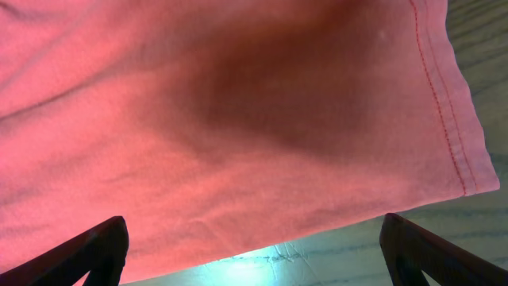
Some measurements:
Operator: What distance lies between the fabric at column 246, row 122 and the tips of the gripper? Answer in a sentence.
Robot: It measures 7.8 cm.
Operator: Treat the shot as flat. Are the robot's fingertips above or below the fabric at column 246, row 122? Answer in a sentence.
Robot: In the shot, the robot's fingertips are below the fabric at column 246, row 122.
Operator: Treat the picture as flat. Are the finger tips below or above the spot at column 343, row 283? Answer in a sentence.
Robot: In the picture, the finger tips are above the spot at column 343, row 283.
